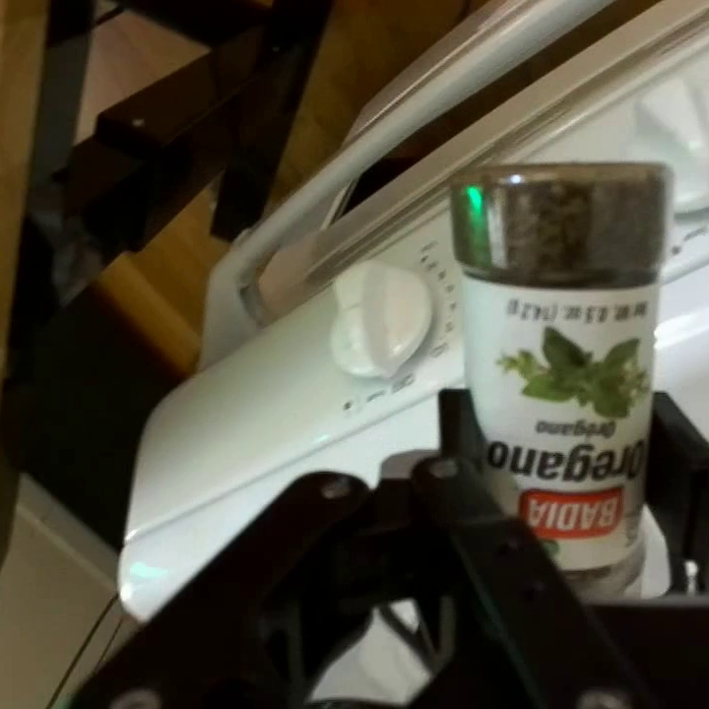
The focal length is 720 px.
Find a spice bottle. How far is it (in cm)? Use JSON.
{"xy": [559, 225], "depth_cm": 12.7}
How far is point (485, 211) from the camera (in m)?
0.133
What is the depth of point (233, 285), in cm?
39.1
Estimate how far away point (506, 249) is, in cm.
13.3
